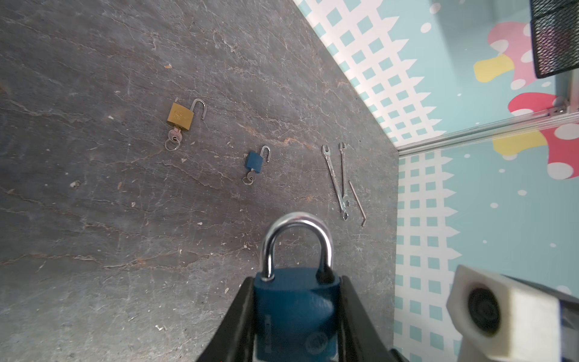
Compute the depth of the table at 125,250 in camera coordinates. 7.9 in.
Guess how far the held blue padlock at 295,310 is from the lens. 3.2 in.
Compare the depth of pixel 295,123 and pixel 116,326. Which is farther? Pixel 295,123.
